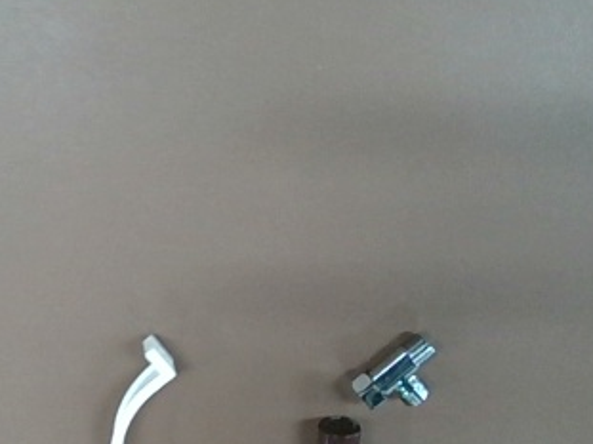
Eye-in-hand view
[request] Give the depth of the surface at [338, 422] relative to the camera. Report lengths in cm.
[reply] 51.4 cm
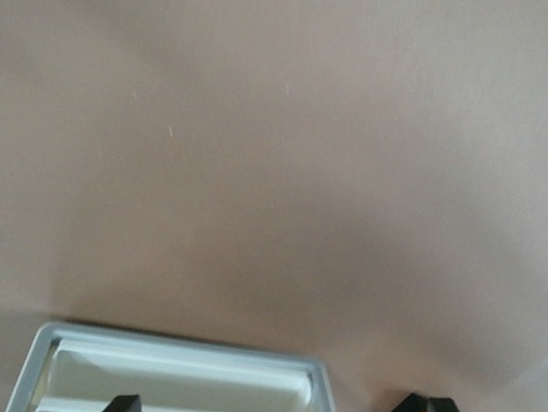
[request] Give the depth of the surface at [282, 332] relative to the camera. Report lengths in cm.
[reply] 50.6 cm
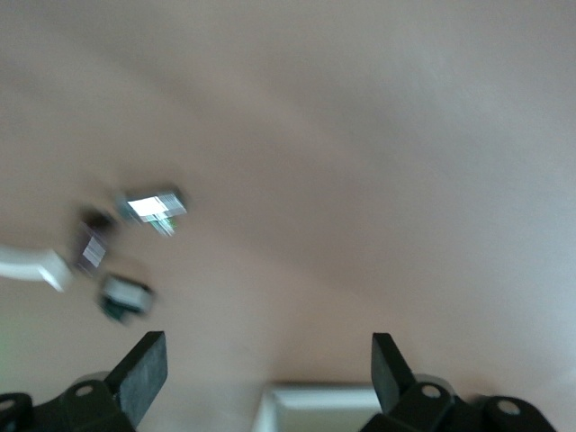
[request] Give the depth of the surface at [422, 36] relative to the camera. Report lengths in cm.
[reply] 27.3 cm
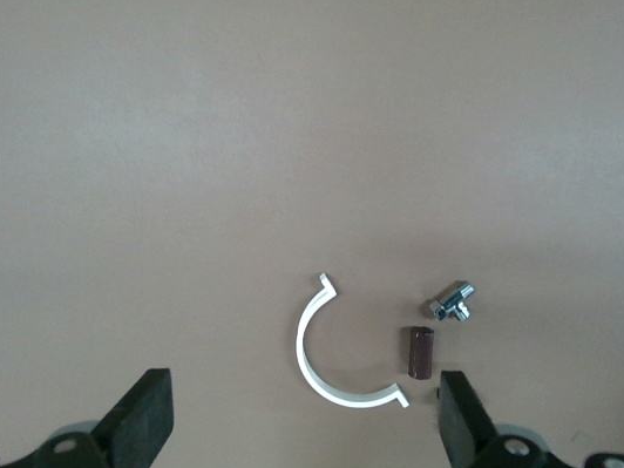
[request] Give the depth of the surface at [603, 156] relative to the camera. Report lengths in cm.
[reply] 56.2 cm
